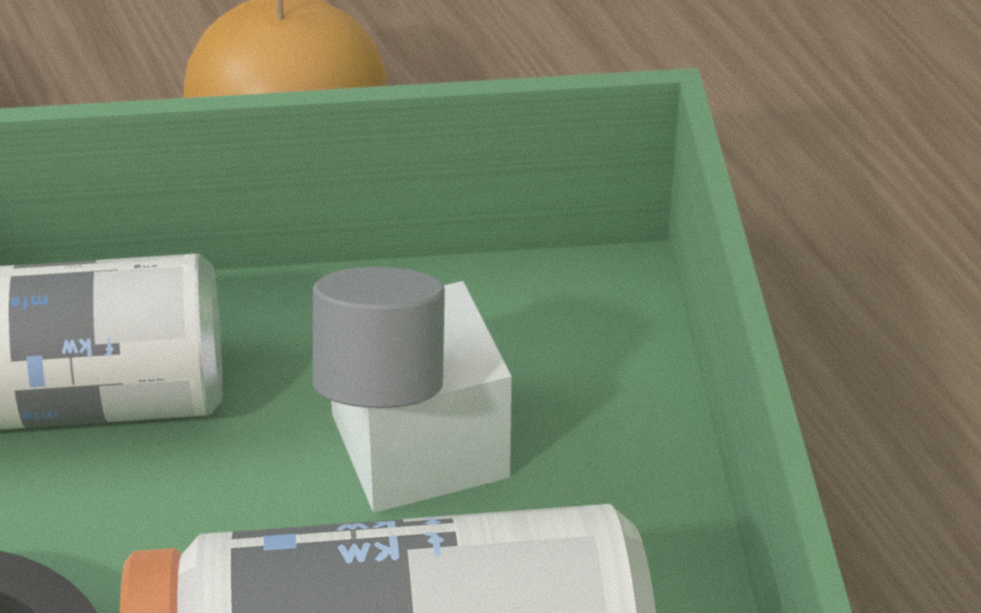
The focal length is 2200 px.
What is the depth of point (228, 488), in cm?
70.8
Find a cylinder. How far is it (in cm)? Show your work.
Pixel: (378, 337)
Edge pixels: (314, 336), (443, 338)
Size in the image = sqrt((443 - 314)^2 + (338 - 336)^2) = 129 px
Real size ≈ 3.8 cm
Distance = focal length * real size / size in the image = 2200 * 3.8 / 129 = 64.8 cm
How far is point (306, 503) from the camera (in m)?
0.703
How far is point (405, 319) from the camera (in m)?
0.640
